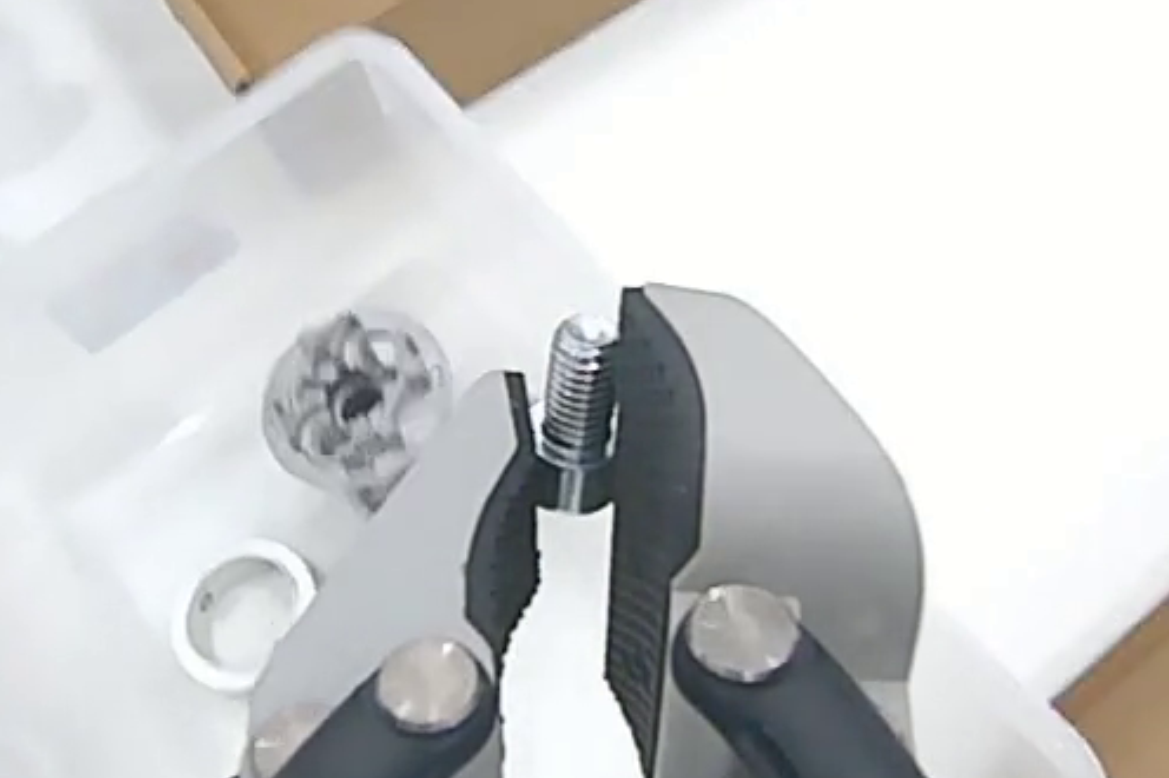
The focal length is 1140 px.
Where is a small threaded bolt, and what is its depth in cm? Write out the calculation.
Location: (583, 404)
Endpoints: (574, 512), (578, 317)
Size in pixels = √((578 - 574)² + (512 - 317)²) = 195 px
Actual size ≈ 2.0 cm
Depth = focal length × actual size / size in pixels = 1140 × 2.0 / 195 = 11.7 cm
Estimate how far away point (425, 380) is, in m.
0.319
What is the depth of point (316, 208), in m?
0.376
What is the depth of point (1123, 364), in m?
0.346
